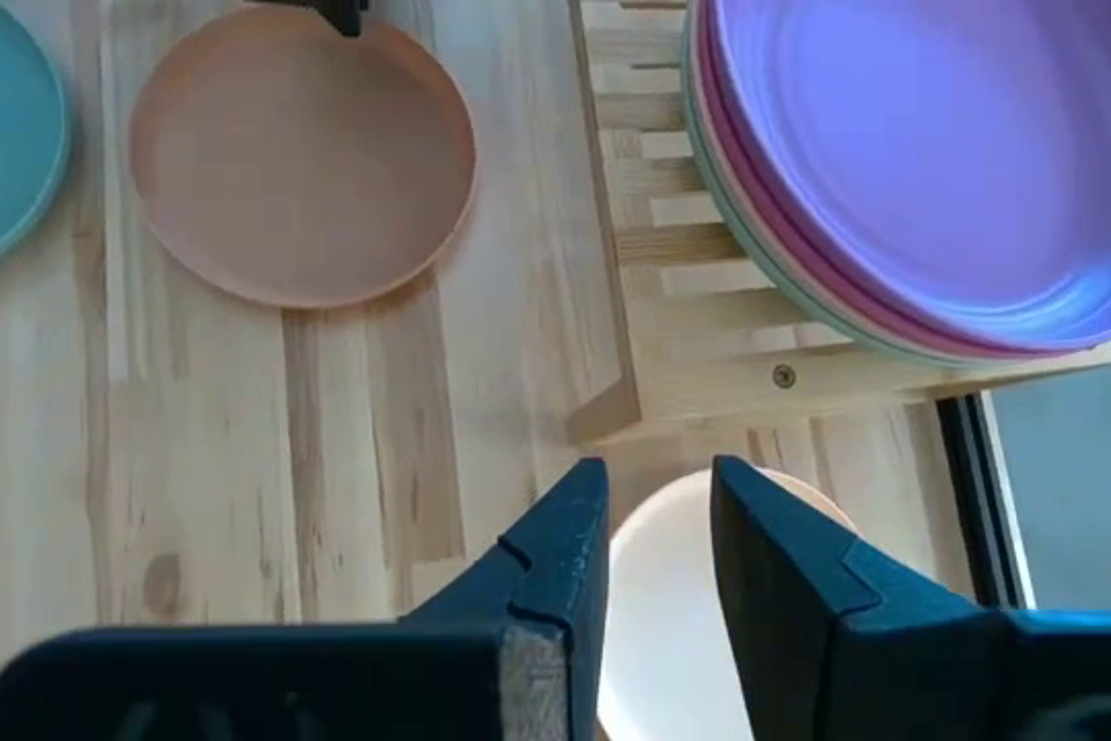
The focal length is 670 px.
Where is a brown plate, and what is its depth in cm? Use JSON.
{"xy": [303, 134], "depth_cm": 39.7}
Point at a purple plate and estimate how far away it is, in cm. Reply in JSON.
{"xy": [970, 134], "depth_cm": 23.9}
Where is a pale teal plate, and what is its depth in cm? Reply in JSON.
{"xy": [1, 124], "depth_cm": 35.9}
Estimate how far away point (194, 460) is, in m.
0.354
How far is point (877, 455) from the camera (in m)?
0.437
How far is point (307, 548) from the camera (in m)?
0.358
